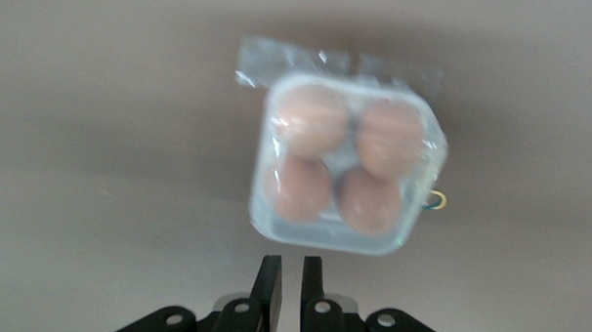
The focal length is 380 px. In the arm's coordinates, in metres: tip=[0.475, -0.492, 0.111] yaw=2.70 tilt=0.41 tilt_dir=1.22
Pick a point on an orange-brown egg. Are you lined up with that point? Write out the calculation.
Orange-brown egg: at (298, 186)
Where the gripper would land: (293, 190)
Gap right in the image ≈ 0.004 m
Gap up in the image ≈ 0.002 m
Image right, in the arm's axes = (cos(yaw), sin(yaw)) = (cos(2.70), sin(2.70)) = (-0.904, 0.427)
Image up, in the arm's axes = (-sin(yaw), cos(yaw)) = (-0.427, -0.904)
Move = gap right × image right + gap up × image up = 0.004 × (-0.904, 0.427) + 0.002 × (-0.427, -0.904) = (-0.004, 0.000) m
Goal = tip + move = (0.475, -0.492) + (-0.004, 0.000) = (0.471, -0.492) m
Distance to move = √((-0.004)² + 0.000²) = 0.004 m
Lined up (within 0.02 m)? 0.004 < 0.02, so yes
